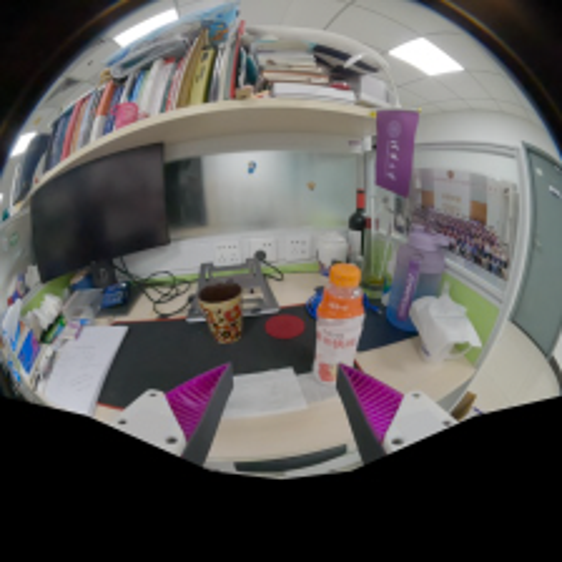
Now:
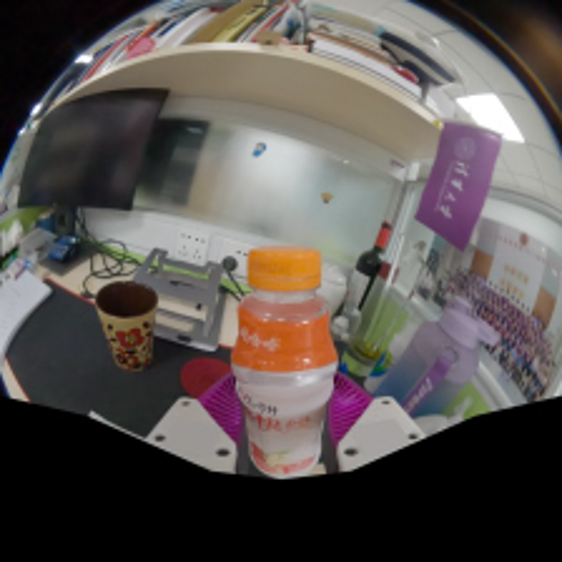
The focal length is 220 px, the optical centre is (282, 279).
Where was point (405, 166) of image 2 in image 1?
[360, 142]
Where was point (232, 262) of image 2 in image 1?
[262, 253]
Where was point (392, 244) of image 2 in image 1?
[368, 204]
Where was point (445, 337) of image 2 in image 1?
[412, 249]
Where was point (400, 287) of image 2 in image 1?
[382, 230]
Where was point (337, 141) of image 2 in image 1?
[305, 142]
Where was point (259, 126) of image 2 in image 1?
[245, 150]
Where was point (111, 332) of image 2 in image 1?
[220, 315]
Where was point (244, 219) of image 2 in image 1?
[258, 220]
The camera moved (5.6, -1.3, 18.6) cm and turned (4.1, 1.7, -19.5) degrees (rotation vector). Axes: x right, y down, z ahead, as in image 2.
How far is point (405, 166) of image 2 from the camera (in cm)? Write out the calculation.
Match in image 1: (360, 142)
Lens distortion: too large to triangulate
Estimated depth ≈ 45.5 cm
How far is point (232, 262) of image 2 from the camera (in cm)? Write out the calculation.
Match in image 1: (262, 253)
Lens distortion: small
With the camera's turn undone = (262, 253) rotated by (-4.1, -1.7, 19.5) degrees = (263, 262)
Parallax in x = 263 − 232 = 31 px
Pixels from centre = 263 − 282 = -19 px
Depth = (focal length × move right − pixels from centre × move ahead) / parallax = (220 × 5.6 − (-19) × 18.6) / 31 = (1232 − (-353.4)) / 31 = 1585.4 / 31 = 51.1 cm
